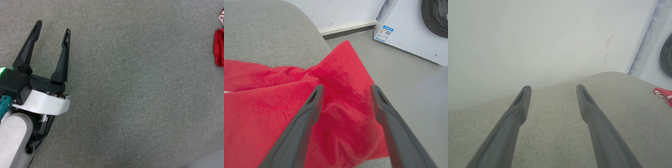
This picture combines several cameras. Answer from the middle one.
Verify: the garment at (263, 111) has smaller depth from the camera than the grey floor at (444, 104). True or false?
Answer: true
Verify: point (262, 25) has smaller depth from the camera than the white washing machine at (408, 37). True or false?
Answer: true
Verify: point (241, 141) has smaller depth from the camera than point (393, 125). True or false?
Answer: false
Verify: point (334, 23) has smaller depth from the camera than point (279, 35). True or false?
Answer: false
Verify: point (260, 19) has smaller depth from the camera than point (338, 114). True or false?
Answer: false
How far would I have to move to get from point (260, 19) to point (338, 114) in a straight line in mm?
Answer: 243
